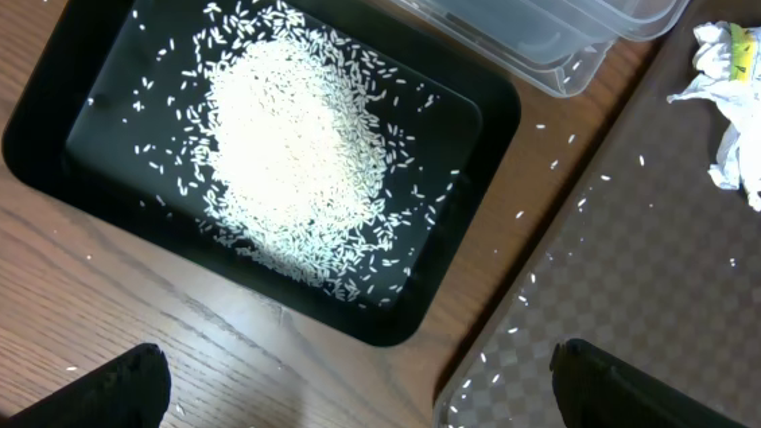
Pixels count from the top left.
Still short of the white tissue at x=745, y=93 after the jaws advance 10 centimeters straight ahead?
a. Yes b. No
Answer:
a. Yes
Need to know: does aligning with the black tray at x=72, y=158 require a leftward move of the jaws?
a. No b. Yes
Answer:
b. Yes
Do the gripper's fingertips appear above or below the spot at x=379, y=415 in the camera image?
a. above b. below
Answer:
a. above
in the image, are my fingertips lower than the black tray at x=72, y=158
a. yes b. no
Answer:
a. yes
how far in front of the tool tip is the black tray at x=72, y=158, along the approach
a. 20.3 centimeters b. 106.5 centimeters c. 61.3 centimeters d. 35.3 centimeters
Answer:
a. 20.3 centimeters
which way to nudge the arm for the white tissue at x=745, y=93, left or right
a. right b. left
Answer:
a. right
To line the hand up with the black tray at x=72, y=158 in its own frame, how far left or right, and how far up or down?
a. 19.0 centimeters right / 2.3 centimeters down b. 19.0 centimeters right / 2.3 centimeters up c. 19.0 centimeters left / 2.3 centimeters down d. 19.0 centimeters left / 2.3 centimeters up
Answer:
c. 19.0 centimeters left / 2.3 centimeters down
